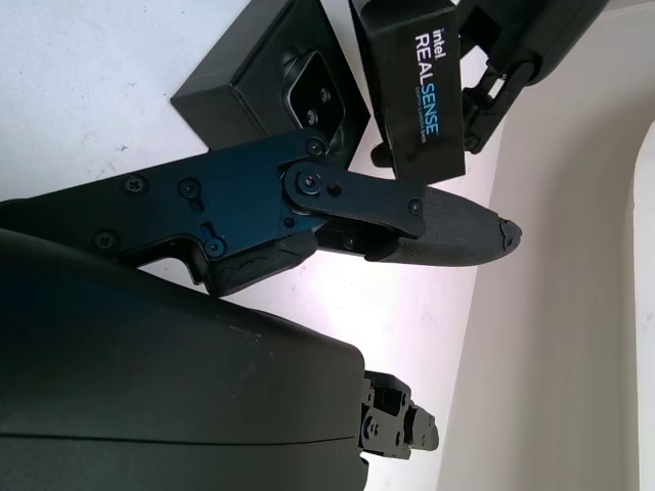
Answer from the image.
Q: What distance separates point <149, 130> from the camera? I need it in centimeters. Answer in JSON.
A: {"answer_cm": 17.1}
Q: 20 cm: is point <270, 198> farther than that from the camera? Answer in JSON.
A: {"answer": false}
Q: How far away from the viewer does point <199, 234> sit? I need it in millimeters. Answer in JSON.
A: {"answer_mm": 77}
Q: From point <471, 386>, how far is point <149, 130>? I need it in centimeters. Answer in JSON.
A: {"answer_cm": 60.1}
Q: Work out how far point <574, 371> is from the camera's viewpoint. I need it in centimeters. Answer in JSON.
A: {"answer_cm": 62.9}
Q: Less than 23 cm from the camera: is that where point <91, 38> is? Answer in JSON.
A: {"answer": true}
